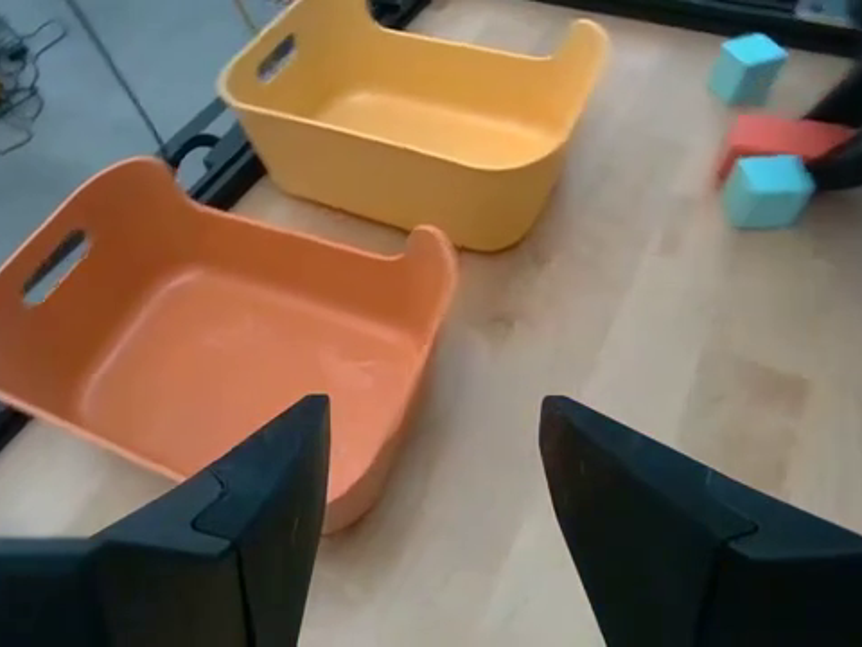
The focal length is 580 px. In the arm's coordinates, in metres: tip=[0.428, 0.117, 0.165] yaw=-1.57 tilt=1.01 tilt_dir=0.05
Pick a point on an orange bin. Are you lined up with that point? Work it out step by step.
Orange bin: at (218, 315)
Where the gripper would land if it went straight down: (438, 619)
Gap right in the picture ≈ -0.118 m
Gap up in the picture ≈ 0.162 m
Picture right, in the arm's axes = (cos(yaw), sin(yaw)) = (cos(-1.57), sin(-1.57)) = (0.001, -1.000)
Picture up, in the arm's axes = (-sin(yaw), cos(yaw)) = (1.000, 0.001)
Move = gap right × picture right + gap up × picture up = -0.118 × (0.001, -1.000) + 0.162 × (1.000, 0.001) = (0.162, 0.118) m
New position = tip + move = (0.428, 0.117) + (0.162, 0.118) = (0.590, 0.235) m
Distance to move = √(0.162² + 0.118²) = 0.200 m
Lined up (within 0.02 m)? 0.200 ≥ 0.02, so no
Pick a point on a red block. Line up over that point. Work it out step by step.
Red block: at (764, 135)
Where the gripper would land if it went straight down: (438, 619)
Gap right in the picture ≈ 0.207 m
Gap up in the picture ≈ 0.244 m
Picture right, in the arm's axes = (cos(yaw), sin(yaw)) = (cos(-1.57), sin(-1.57)) = (0.001, -1.000)
Picture up, in the arm's axes = (-sin(yaw), cos(yaw)) = (1.000, 0.001)
Move = gap right × picture right + gap up × picture up = 0.207 × (0.001, -1.000) + 0.244 × (1.000, 0.001) = (0.244, -0.207) m
New position = tip + move = (0.428, 0.117) + (0.244, -0.207) = (0.672, -0.090) m
Distance to move = √(0.244² + (-0.207)²) = 0.320 m
Lined up before moving (within 0.02 m)? 0.320 ≥ 0.02, so no
